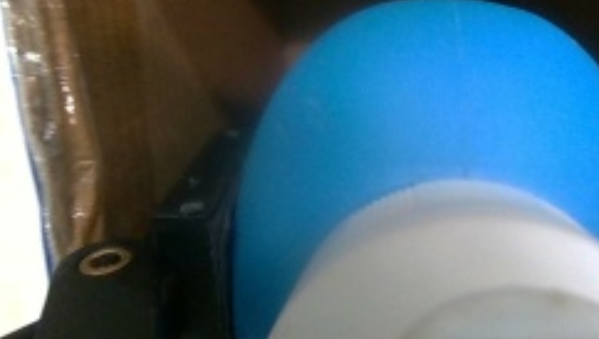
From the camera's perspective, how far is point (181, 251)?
0.250 ft

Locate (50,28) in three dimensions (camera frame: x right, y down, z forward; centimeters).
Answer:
(-3.2, -1.9, 7.3)

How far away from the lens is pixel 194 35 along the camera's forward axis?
10.4cm

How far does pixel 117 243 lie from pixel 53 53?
0.027 m

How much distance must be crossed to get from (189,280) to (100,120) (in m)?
0.025

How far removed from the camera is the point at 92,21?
0.265 ft

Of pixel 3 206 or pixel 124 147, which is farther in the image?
pixel 3 206

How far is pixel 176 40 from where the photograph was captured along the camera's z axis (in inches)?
3.80

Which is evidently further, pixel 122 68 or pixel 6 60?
pixel 6 60

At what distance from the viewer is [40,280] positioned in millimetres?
291

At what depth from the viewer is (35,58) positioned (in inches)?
2.87

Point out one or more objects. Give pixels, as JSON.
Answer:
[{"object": "smooth blue plastic bottle", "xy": [444, 122]}]

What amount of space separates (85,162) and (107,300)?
17 millimetres

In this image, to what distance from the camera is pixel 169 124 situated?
93mm

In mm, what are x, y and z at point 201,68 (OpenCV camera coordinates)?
(-19, -21, 110)

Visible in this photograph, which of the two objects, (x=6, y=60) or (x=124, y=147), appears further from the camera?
(x=6, y=60)

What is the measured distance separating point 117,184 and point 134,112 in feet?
0.037

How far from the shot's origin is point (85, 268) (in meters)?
0.073
